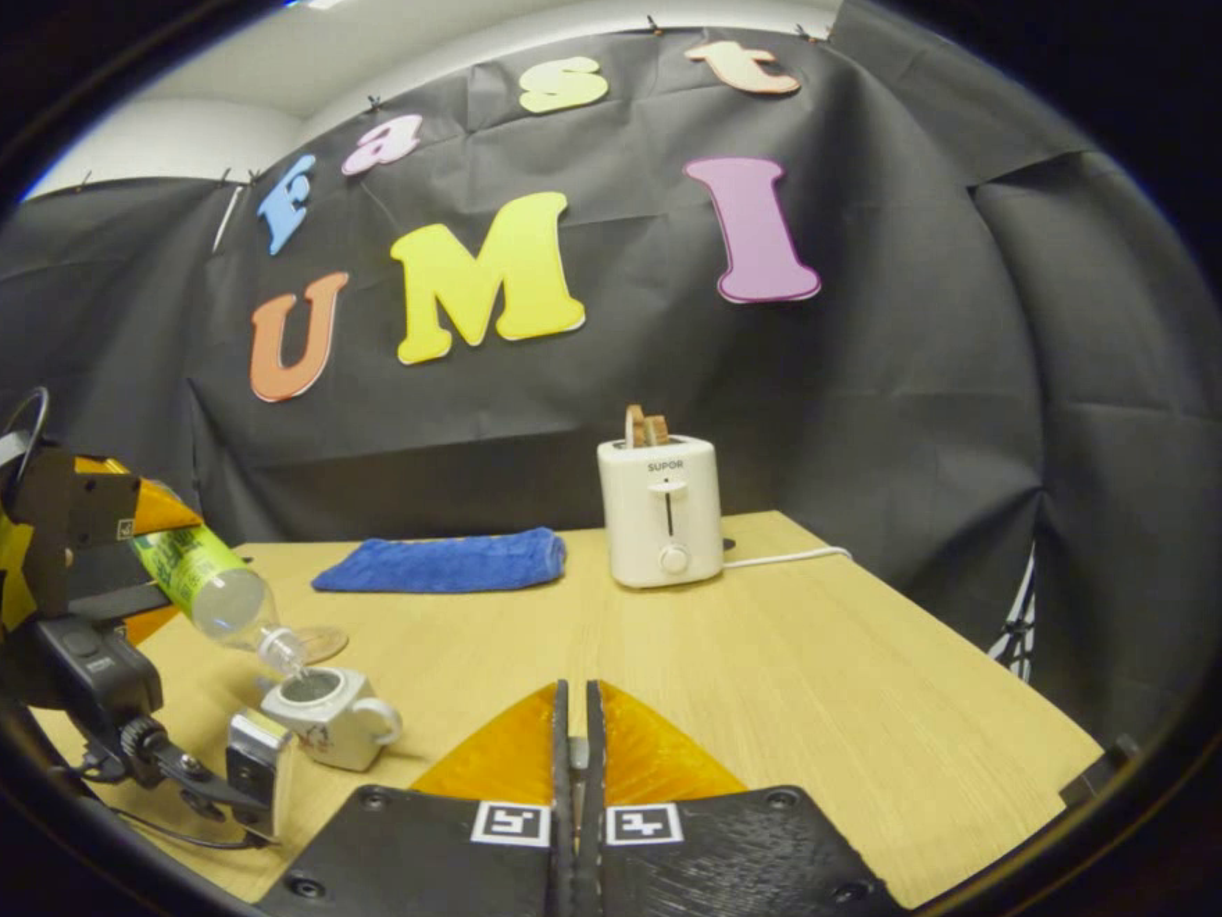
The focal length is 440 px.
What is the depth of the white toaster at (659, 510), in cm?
45.9
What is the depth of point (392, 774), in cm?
18.9
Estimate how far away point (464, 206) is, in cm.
65.4
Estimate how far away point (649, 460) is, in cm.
43.1
